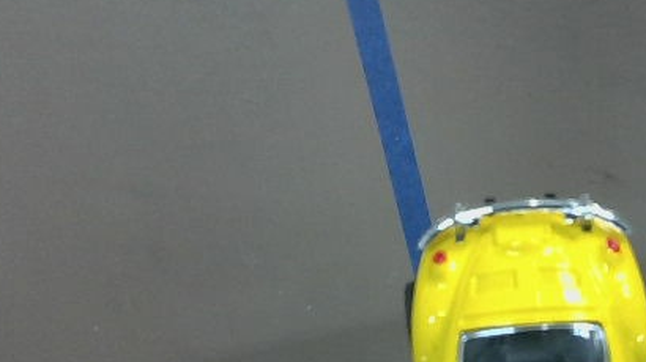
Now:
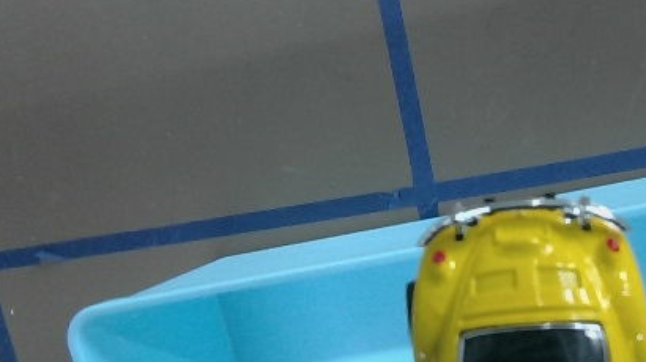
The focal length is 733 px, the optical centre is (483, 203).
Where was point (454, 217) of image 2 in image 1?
moved
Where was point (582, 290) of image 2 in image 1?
moved
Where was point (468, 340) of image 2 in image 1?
moved
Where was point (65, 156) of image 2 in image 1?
out of view
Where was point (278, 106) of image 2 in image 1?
out of view
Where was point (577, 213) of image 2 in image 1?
moved
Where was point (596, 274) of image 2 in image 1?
moved
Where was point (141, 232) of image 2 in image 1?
out of view
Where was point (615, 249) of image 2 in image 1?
moved
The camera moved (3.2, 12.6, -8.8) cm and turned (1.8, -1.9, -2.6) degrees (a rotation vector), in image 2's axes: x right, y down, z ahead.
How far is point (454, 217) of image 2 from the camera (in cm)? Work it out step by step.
In image 1: it moved, so can't triangulate
Depth ~ 15.2 cm
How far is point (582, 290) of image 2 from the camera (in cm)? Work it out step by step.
In image 1: it moved, so can't triangulate
Depth ~ 13.7 cm
